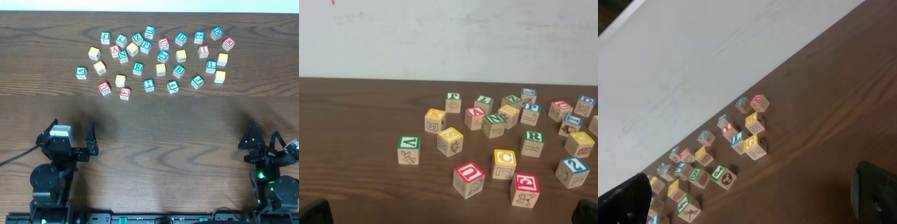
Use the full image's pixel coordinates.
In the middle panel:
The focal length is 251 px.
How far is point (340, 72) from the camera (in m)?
0.59
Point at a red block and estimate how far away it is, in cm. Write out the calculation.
Pixel: (525, 189)
Endpoints: (522, 207), (527, 174)
Span in the image = √((527 − 522)² + (207 − 174)²) = 33 px
Actual span ≈ 4.2 cm
Depth = focal length × actual span ÷ span in the image = 251 × 4.2 ÷ 33 = 31.9 cm
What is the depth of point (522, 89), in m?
0.53
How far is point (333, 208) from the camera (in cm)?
30.4
